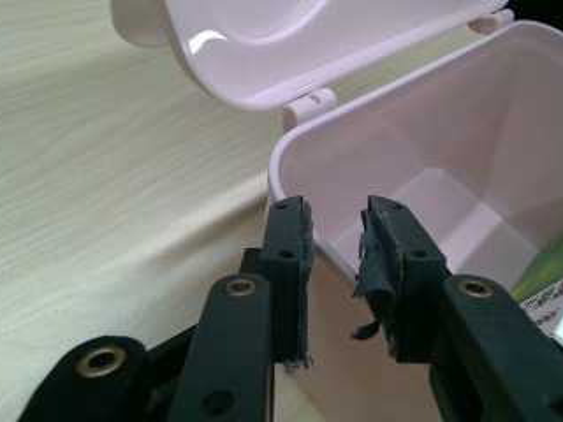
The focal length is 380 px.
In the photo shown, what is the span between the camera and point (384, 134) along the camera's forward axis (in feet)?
0.618

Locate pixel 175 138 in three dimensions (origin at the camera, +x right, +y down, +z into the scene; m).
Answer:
(-0.078, -0.054, 0.286)

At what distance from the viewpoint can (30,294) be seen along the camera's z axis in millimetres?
210

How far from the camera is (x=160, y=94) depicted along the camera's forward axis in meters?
0.309

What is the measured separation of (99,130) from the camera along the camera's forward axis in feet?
0.913

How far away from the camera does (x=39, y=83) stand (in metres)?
0.294

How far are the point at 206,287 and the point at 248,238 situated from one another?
0.042 m

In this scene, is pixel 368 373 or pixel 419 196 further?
pixel 419 196

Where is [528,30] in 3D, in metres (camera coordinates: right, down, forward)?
(0.144, -0.105, 0.212)

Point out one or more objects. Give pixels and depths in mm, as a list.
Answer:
- box (458, 113): 244 mm

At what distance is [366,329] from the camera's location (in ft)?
0.284

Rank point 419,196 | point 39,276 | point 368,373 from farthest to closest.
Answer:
point 419,196 → point 39,276 → point 368,373

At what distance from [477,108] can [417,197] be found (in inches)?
3.03

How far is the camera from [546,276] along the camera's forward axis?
206mm

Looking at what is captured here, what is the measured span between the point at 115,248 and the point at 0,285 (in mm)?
57

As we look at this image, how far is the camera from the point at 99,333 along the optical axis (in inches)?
8.06

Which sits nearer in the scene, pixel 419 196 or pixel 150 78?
pixel 419 196
